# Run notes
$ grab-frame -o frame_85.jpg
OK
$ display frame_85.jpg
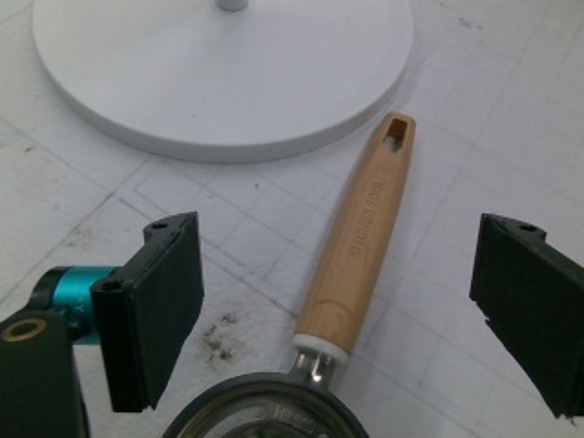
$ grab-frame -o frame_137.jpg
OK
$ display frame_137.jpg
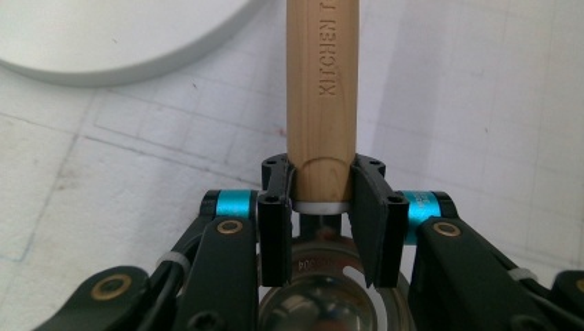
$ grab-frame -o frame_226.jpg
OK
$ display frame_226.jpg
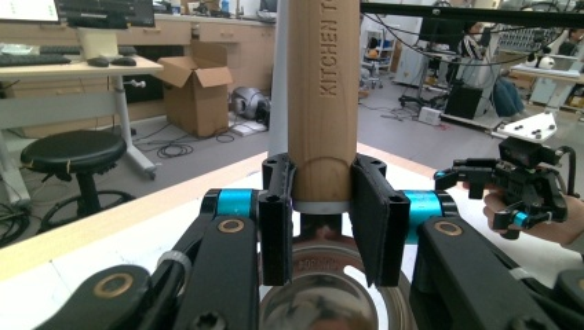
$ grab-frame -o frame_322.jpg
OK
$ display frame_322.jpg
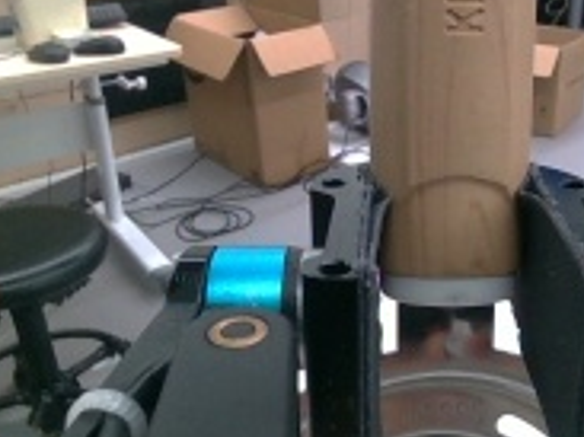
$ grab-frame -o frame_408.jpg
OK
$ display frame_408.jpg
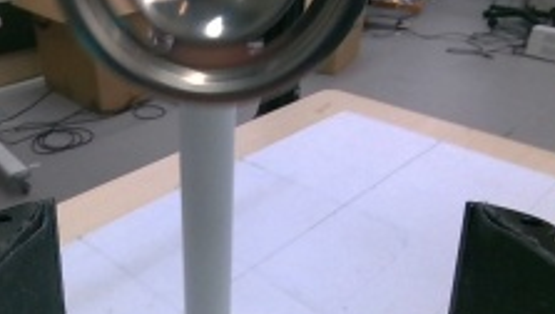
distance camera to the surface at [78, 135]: 208.5 cm.
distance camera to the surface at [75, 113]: 229.2 cm.
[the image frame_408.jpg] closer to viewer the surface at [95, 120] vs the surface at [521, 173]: The surface at [521, 173].
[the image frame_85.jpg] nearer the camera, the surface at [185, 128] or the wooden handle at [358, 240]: The wooden handle at [358, 240].
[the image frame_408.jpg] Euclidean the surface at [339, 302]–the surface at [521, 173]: 30.0 cm.
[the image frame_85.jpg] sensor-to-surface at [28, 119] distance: 18.9 cm.
